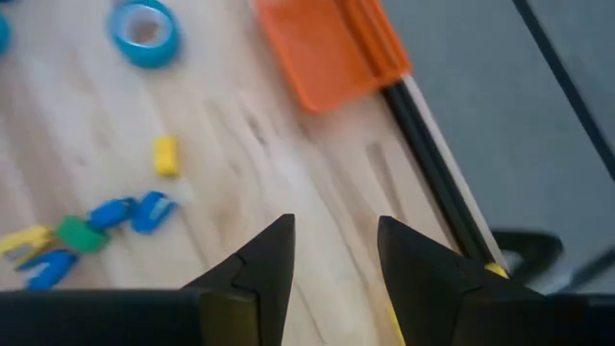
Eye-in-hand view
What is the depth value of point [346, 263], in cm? Roughly 31.5 centimeters.
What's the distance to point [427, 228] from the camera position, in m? 0.337 meters, roughly.
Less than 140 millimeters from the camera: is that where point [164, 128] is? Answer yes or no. No.
